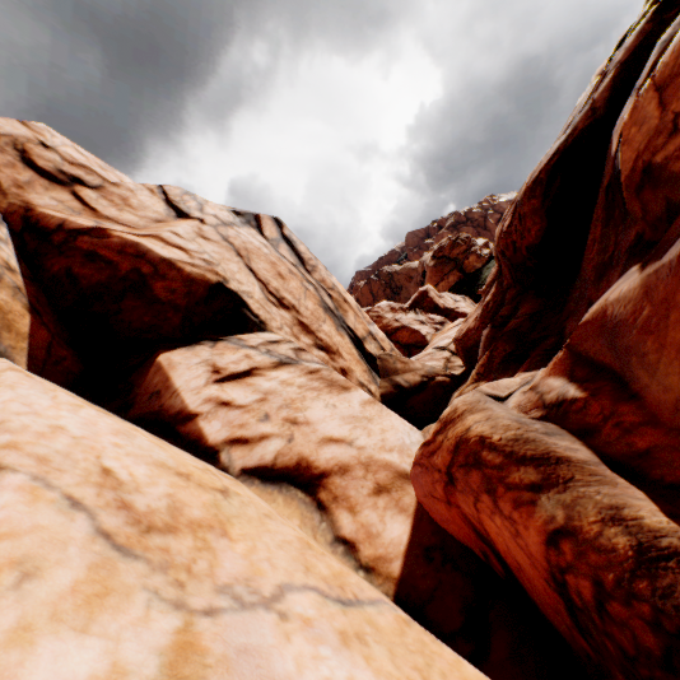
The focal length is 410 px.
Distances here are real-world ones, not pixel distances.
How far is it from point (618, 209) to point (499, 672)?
23.6ft

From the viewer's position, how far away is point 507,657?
4.76 metres

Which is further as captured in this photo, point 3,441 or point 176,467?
point 176,467

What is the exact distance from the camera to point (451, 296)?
41417 millimetres

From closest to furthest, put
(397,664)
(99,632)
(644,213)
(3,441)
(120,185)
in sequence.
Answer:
(99,632), (397,664), (3,441), (644,213), (120,185)

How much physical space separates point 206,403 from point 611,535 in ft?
25.5

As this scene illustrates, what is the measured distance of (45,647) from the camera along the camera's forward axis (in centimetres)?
218

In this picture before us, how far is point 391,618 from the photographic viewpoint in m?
3.66

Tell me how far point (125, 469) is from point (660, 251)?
20.1ft

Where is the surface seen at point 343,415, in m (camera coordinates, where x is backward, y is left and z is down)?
(-9.14, -0.10, 1.71)

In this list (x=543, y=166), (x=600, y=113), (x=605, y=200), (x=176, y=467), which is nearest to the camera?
(x=176, y=467)

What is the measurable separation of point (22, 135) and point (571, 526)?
17.3 metres

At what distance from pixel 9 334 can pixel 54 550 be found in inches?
336

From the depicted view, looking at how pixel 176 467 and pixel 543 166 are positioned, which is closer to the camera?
pixel 176 467

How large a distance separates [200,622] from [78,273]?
1093 centimetres

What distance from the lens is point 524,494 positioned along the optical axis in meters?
4.29

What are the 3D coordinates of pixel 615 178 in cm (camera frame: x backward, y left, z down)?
(-675, -475, -276)

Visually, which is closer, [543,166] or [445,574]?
[445,574]

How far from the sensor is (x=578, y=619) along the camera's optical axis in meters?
3.79

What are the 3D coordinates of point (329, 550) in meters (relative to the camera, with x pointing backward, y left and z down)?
(-6.09, 0.14, 3.17)

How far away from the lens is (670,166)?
4821 mm

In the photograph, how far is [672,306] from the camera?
147 inches

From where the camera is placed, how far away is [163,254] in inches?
469
